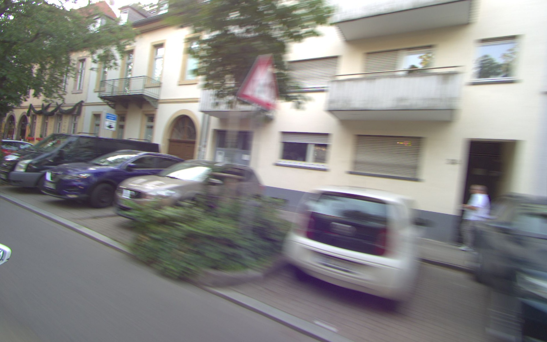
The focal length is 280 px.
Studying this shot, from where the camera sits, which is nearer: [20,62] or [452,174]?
[452,174]

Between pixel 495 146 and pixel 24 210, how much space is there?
14.4 meters

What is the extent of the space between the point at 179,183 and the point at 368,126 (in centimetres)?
639

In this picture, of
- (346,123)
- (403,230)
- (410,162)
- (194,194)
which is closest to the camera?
(403,230)

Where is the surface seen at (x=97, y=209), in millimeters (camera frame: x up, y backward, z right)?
(-796, -7490, -4732)

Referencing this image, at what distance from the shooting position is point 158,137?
1500cm

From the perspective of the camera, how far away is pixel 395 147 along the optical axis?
29.5ft

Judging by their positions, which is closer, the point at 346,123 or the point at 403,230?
the point at 403,230

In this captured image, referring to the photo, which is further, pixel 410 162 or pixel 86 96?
pixel 86 96

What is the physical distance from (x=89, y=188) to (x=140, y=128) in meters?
9.56

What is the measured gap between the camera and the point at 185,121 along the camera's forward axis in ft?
47.2

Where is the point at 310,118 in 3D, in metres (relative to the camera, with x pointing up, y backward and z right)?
(2.17, -10.50, 1.36)

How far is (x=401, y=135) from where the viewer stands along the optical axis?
8839 mm

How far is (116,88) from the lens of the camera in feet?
57.0

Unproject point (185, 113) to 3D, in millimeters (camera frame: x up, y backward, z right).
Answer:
(3164, -14077, -4497)

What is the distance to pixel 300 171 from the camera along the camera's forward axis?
10.6 meters

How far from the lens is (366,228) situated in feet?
11.4

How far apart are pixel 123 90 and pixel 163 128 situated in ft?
18.2

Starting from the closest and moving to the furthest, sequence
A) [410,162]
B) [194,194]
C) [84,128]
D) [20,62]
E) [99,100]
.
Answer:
[194,194], [410,162], [20,62], [99,100], [84,128]

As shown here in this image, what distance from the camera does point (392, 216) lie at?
3.51m

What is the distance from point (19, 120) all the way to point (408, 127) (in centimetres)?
3264

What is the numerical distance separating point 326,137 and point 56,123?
22243mm

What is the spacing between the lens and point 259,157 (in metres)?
11.6
